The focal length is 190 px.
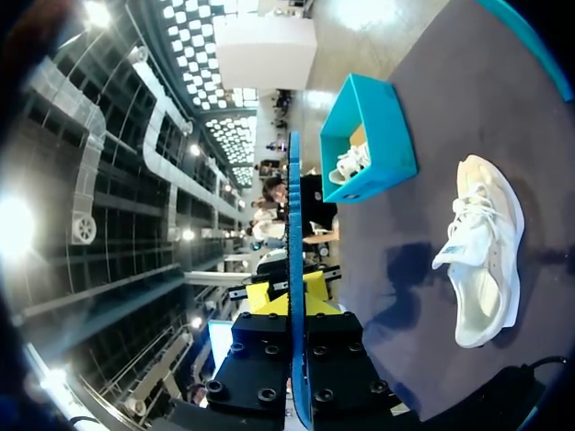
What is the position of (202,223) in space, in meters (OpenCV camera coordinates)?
(-3.242, 0.293, 6.914)

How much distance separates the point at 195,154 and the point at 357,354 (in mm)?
7678

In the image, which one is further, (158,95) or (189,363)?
(189,363)

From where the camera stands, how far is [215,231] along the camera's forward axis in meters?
7.017

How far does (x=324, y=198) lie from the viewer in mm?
717

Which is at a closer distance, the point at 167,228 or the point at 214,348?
the point at 214,348

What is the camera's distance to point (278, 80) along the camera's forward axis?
190.41 inches

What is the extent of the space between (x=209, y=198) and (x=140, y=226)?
314.2 cm

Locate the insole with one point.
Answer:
(294, 228)

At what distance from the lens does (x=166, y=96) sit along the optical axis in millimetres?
4327

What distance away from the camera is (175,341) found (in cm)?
456.7

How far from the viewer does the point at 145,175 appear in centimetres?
435.6

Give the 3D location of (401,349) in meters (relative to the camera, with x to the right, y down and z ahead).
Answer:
(0.313, 0.373, 0.372)

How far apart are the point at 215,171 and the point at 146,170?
3002 mm

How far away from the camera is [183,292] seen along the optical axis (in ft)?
19.205

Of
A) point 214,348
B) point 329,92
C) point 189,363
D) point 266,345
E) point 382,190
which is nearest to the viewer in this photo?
point 266,345

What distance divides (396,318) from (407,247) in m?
0.213

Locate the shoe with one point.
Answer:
[483, 246]

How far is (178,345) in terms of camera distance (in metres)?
4.616
